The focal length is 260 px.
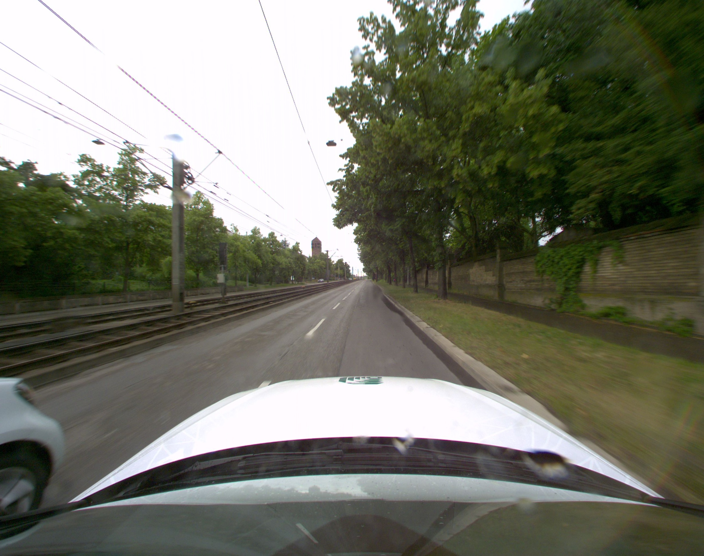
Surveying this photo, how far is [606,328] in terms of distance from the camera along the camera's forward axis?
652 centimetres

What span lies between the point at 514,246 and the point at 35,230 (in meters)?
49.9

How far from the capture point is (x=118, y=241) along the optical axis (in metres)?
21.0

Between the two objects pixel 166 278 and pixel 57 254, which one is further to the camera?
pixel 166 278

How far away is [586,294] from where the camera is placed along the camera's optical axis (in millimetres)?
8646

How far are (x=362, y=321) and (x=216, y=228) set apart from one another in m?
30.9

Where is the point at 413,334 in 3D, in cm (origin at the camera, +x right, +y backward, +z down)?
(150, -695, 151)

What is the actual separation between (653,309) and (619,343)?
3045 mm

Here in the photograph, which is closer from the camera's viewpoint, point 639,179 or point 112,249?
point 639,179

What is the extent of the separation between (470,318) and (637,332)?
3.57 metres

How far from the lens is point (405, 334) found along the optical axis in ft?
23.0

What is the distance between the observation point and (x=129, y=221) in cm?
2057

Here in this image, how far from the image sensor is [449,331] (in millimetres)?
6375

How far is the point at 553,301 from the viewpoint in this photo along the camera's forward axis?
384 inches

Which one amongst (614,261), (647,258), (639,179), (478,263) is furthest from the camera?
(478,263)

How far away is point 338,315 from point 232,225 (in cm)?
3834

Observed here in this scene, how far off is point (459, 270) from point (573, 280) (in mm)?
11600

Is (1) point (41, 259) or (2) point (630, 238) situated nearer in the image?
(2) point (630, 238)

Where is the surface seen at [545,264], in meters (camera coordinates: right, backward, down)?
(7.30, -10.19, -0.46)

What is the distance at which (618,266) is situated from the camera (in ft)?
24.9

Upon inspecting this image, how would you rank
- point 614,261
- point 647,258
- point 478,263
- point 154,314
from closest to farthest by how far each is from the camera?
point 647,258 → point 614,261 → point 154,314 → point 478,263

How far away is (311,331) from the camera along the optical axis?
24.7 feet

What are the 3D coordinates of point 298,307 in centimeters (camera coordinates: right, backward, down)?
(-303, -1356, 157)
